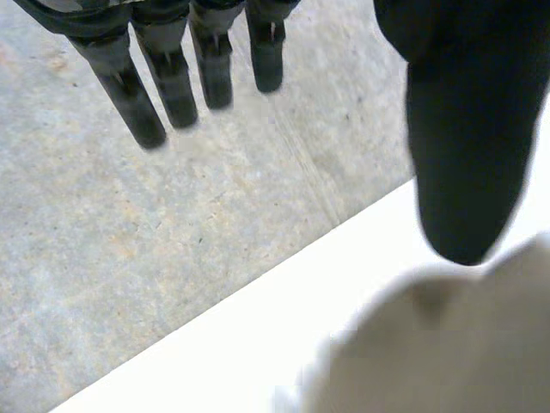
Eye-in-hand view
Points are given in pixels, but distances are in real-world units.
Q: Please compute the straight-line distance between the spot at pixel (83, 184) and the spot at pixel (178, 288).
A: 0.189 m
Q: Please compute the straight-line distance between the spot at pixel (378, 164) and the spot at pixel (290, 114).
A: 0.179 m
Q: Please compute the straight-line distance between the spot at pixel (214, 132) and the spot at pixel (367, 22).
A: 0.321 m
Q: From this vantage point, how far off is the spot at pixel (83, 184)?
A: 0.441 m
